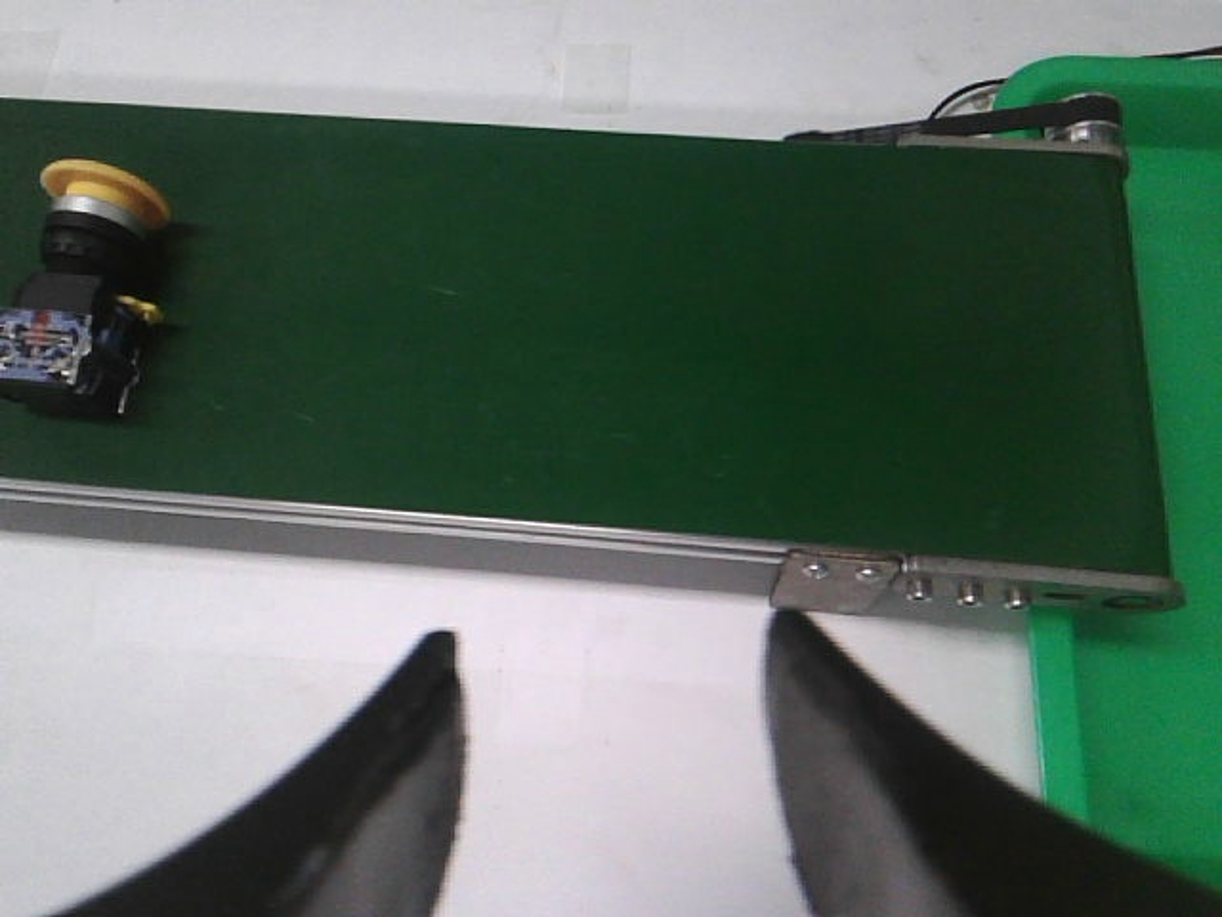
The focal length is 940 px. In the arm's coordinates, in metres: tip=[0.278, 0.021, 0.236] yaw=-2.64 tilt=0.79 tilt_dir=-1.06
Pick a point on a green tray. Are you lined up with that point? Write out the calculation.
Green tray: at (1117, 690)
Going straight down, the gripper lands at: (634, 807)
Offset right in the picture ≈ 0.168 m
Offset up in the picture ≈ 0.036 m
Picture right, in the arm's axes = (cos(yaw), sin(yaw)) = (cos(-2.64), sin(-2.64)) = (-0.877, -0.481)
Picture up, in the arm's axes = (-sin(yaw), cos(yaw)) = (0.481, -0.877)
Move = offset right × picture right + offset up × picture up = 0.168 × (-0.877, -0.481) + 0.036 × (0.481, -0.877) = (-0.130, -0.112) m
Target = tip + move = (0.278, 0.021) + (-0.130, -0.112) = (0.148, -0.091) m
Length of the move = √((-0.130)² + (-0.112)²) = 0.172 m
Lined up (within 0.02 m)? 0.172 ≥ 0.02, so no
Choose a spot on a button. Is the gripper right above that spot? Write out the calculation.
Button: at (77, 289)
Going straight down, the gripper lands at: (634, 807)
Offset right in the picture ≈ -0.170 m
Offset up in the picture ≈ 0.148 m
Picture right, in the arm's axes = (cos(yaw), sin(yaw)) = (cos(-2.64), sin(-2.64)) = (-0.877, -0.481)
Picture up, in the arm's axes = (-sin(yaw), cos(yaw)) = (0.481, -0.877)
Move = offset right × picture right + offset up × picture up = -0.170 × (-0.877, -0.481) + 0.148 × (0.481, -0.877) = (0.220, -0.048) m
Target = tip + move = (0.278, 0.021) + (0.220, -0.048) = (0.498, -0.027) m
Length of the move = √(0.220² + (-0.048)²) = 0.225 m
Lined up (within 0.02 m)? 0.225 ≥ 0.02, so no
